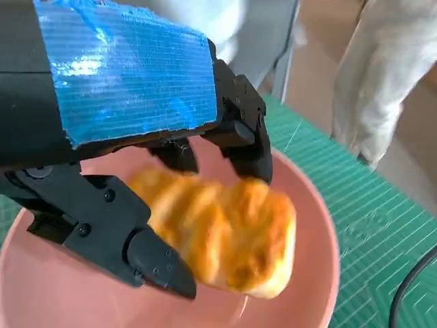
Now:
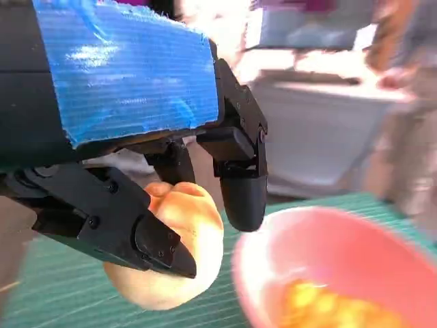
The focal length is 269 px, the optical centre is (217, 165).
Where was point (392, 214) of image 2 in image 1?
[294, 116]
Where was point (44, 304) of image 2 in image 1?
out of view
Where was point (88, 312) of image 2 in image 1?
out of view
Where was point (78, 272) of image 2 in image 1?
out of view
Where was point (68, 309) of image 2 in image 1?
out of view
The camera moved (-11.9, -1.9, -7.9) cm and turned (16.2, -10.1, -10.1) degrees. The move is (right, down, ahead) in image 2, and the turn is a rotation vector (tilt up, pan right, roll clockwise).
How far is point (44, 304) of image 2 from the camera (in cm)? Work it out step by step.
In image 1: out of view, so can't triangulate
Estimated depth ~ 28.9 cm
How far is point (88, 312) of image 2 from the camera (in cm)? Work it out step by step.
In image 1: out of view, so can't triangulate
Estimated depth ~ 28.5 cm
